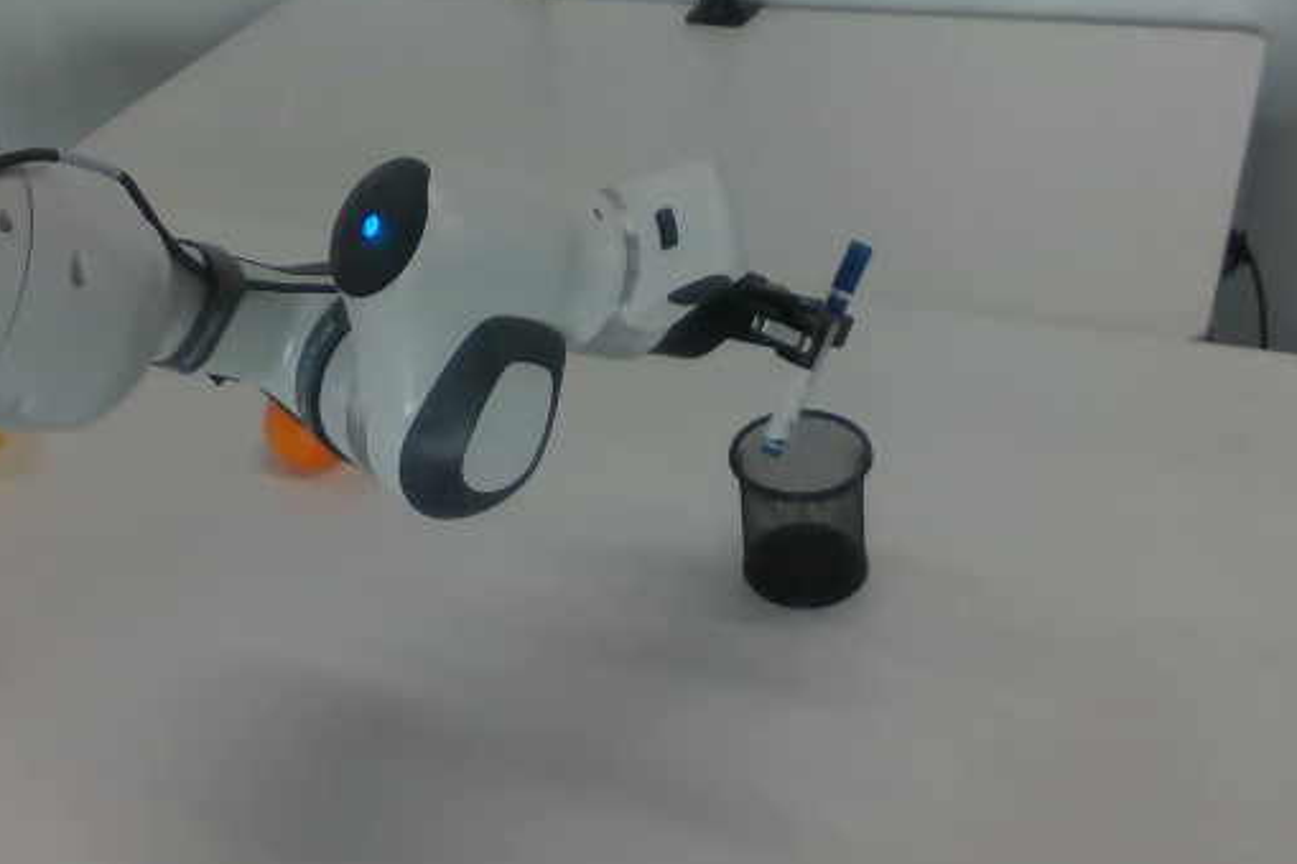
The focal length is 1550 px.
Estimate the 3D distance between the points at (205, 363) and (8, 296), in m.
0.20
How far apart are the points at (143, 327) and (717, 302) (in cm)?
34.1
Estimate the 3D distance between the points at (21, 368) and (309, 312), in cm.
24.2
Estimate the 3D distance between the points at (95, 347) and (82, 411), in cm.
3.2
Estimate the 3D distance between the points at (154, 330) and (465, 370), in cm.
16.5
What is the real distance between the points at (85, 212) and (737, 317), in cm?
38.5
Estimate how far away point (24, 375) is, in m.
0.59
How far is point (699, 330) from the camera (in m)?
0.84
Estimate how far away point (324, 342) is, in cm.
79.6
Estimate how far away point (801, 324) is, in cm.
87.2
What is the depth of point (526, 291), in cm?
74.1
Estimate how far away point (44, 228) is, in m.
0.58
